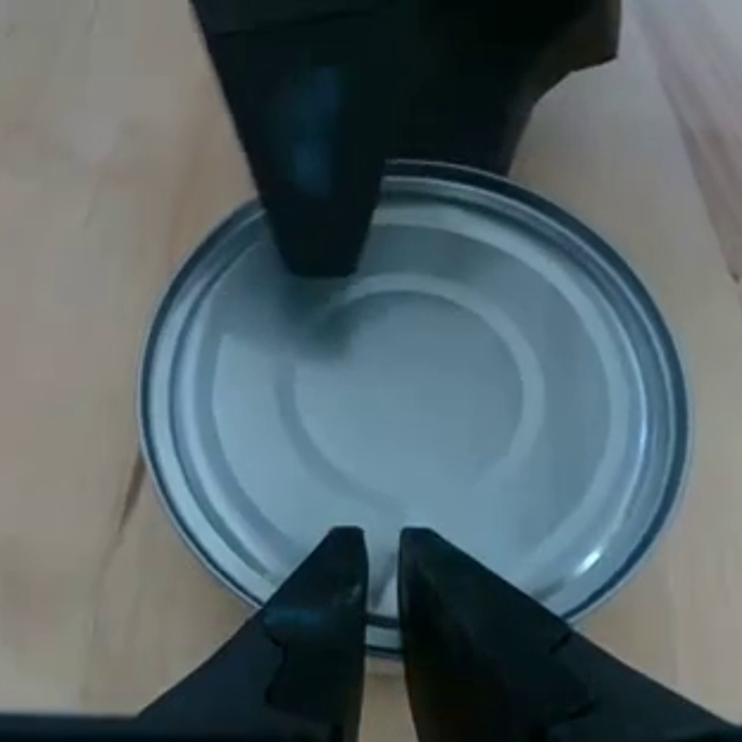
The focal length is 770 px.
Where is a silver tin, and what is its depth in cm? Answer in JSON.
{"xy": [443, 393], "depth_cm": 13.1}
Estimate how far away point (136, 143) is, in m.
0.20
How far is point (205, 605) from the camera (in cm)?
13.8
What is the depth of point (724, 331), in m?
0.18
